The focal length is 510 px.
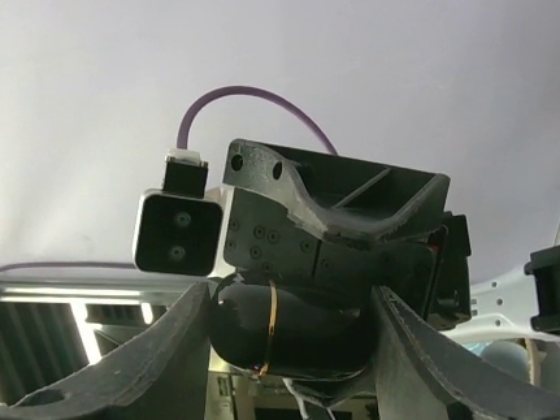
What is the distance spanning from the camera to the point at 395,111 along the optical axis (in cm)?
66.5

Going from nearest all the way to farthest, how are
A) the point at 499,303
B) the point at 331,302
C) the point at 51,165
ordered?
the point at 331,302 → the point at 499,303 → the point at 51,165

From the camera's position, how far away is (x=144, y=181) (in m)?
0.754

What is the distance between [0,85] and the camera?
2.313 feet

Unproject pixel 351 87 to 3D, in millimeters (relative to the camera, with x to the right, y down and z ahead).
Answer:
(93, -158, 656)

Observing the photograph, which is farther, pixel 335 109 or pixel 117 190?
pixel 117 190

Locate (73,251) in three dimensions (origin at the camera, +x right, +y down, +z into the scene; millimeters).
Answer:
(-335, 68, 839)

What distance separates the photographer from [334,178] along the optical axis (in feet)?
0.708

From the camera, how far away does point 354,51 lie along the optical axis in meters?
0.633

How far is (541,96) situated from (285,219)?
539 millimetres

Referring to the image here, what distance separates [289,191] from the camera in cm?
19.5

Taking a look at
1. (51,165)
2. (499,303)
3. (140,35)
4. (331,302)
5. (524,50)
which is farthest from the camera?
(51,165)

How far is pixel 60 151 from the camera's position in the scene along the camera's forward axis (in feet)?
2.450

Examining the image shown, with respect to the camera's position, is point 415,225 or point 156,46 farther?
point 156,46

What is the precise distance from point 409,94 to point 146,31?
344 millimetres

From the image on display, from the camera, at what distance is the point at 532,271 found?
1.339 feet

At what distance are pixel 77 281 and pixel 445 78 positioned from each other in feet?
2.093

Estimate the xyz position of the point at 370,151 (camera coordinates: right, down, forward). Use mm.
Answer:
(126, -80, 697)

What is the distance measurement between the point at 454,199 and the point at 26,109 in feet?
2.011

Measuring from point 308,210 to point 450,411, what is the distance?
10.2 cm

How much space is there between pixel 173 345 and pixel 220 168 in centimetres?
64.4

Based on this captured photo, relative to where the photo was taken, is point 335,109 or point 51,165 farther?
point 51,165

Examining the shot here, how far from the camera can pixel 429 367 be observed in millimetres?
83
